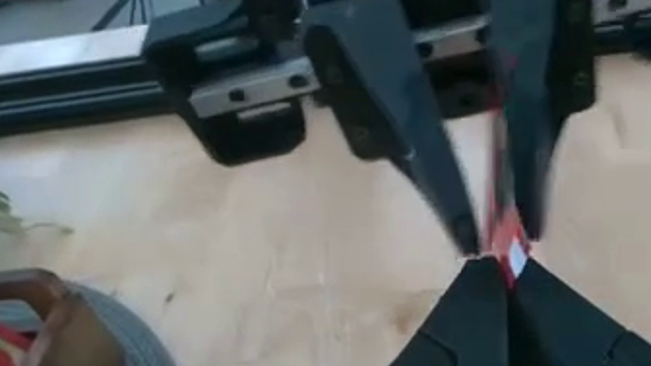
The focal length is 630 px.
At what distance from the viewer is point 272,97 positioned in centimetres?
20.3

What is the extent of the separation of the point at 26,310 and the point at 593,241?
269 millimetres

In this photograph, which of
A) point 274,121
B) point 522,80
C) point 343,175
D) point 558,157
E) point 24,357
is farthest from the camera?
point 343,175

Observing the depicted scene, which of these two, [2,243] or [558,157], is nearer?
[558,157]

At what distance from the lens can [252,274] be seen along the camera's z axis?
14.12 inches

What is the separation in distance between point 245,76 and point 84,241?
10.30 inches

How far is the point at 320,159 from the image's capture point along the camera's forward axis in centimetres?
42.3

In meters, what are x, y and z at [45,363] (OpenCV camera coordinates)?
(-0.113, 0.074, 0.284)

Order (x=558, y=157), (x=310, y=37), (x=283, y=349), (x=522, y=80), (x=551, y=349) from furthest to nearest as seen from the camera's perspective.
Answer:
(x=558, y=157) > (x=283, y=349) > (x=310, y=37) > (x=522, y=80) > (x=551, y=349)

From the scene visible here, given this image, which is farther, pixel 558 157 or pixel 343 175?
pixel 343 175

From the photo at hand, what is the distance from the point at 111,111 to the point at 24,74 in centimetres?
11.5

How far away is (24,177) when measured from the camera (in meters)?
0.501

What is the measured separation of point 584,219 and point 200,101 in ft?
0.705

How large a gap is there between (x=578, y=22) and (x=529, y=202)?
67mm

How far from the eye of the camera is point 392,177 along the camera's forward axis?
391 mm

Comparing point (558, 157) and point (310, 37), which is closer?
point (310, 37)

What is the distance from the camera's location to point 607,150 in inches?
14.06

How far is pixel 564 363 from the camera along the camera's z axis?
0.215 ft

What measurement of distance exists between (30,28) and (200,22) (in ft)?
10.815

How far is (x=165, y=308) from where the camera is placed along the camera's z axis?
0.356 metres

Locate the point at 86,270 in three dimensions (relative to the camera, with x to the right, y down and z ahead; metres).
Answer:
(-0.137, 0.051, 0.398)

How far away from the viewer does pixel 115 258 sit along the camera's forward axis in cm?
39.9

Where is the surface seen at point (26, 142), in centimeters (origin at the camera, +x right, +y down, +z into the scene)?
(-23.2, -3.3, 54.1)
